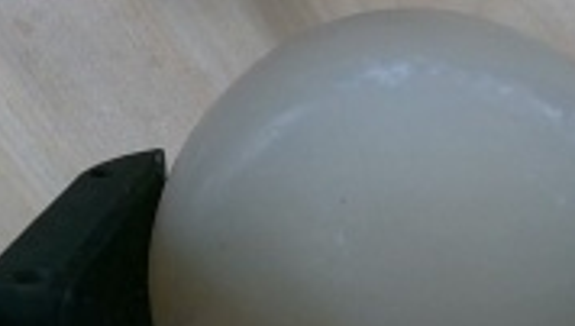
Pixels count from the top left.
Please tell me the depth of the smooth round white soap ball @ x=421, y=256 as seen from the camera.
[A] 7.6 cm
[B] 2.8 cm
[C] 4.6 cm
[A] 7.6 cm
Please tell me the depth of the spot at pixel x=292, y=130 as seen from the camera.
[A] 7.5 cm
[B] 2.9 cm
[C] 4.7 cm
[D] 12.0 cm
[A] 7.5 cm
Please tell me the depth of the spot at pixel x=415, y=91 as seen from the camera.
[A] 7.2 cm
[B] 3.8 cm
[A] 7.2 cm
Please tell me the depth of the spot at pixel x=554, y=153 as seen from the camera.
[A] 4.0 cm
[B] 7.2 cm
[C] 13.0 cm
[B] 7.2 cm
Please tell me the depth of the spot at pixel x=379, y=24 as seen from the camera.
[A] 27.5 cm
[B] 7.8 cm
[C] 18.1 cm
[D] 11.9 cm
[B] 7.8 cm
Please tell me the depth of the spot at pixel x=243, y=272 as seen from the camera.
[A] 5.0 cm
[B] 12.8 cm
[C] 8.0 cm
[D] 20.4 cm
[C] 8.0 cm
